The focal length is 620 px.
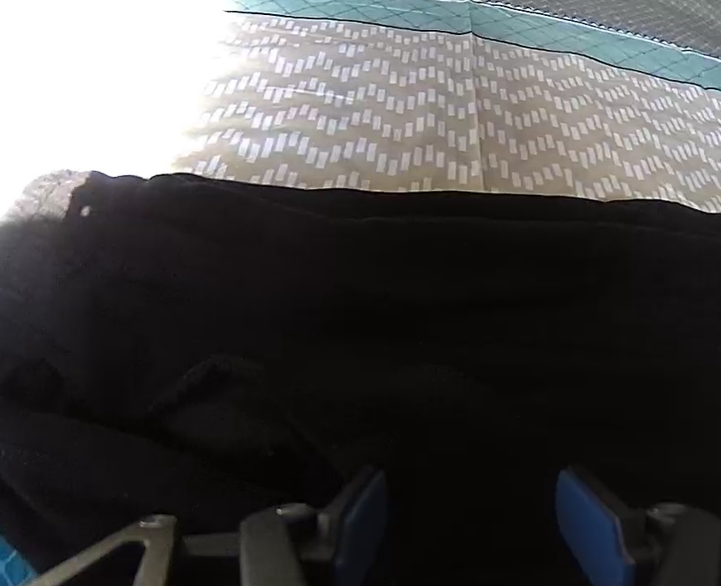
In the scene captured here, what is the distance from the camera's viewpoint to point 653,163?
0.385m

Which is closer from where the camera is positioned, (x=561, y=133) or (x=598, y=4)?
(x=561, y=133)

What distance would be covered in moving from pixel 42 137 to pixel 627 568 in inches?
15.32

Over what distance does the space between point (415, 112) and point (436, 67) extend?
0.218ft

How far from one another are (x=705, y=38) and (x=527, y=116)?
34.0 cm

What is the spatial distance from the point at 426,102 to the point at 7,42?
359mm

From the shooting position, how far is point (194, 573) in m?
0.089

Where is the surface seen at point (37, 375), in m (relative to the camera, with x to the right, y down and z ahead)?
(-0.102, 0.023, 0.173)

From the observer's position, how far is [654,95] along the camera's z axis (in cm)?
45.5

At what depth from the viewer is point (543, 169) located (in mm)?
363

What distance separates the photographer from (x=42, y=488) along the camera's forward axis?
0.154 meters

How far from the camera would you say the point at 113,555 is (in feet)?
0.284

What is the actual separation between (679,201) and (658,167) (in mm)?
35

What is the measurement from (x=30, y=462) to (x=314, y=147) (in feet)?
0.821

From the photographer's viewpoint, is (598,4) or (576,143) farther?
(598,4)

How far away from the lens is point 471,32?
483mm

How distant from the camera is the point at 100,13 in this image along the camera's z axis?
0.462 meters

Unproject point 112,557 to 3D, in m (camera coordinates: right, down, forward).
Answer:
(-0.041, 0.040, 0.086)

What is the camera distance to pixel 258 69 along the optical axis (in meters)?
0.412

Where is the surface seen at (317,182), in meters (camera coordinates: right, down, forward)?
(-0.024, -0.060, 0.336)
